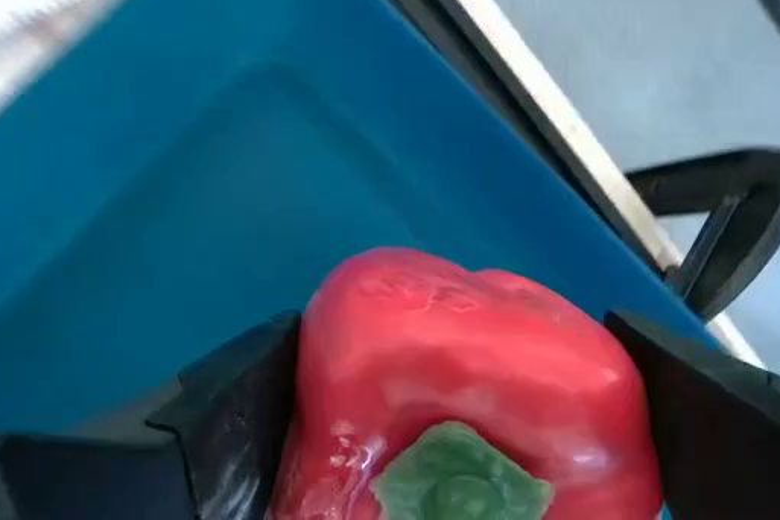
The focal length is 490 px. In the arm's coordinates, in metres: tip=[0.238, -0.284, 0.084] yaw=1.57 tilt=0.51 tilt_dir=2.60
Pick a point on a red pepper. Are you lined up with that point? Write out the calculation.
Red pepper: at (472, 383)
Going straight down, the gripper lands at: (456, 334)
Error right in the image: about -0.008 m (as if seen from straight overhead; perspective puts the point's pixel right of the landing spot)
Error up in the image: about -0.006 m
Image right, in the arm's axes = (cos(yaw), sin(yaw)) = (cos(1.57), sin(1.57)) = (0.001, 1.000)
Image up, in the arm's axes = (-sin(yaw), cos(yaw)) = (-1.000, 0.001)
Move = error right * image right + error up * image up = -0.008 * (0.001, 1.000) + (-0.006) * (-1.000, 0.001) = (0.006, -0.008) m
Goal = tip + move = (0.238, -0.284) + (0.006, -0.008) = (0.244, -0.292) m
Length of the move = sqrt(0.006^2 + (-0.008)^2) = 0.010 m
Lined up (within 0.02 m)? 0.010 < 0.02, so yes
